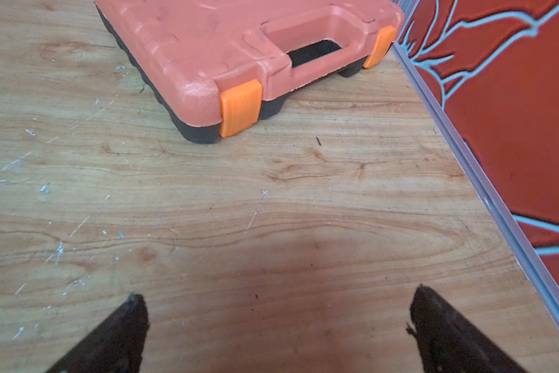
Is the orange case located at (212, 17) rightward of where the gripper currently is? No
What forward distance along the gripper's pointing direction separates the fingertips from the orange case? 18.3 cm
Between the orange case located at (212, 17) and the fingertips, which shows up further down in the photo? The fingertips
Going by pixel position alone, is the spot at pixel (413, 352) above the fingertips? No
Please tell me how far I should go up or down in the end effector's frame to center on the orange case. 7.5 cm up
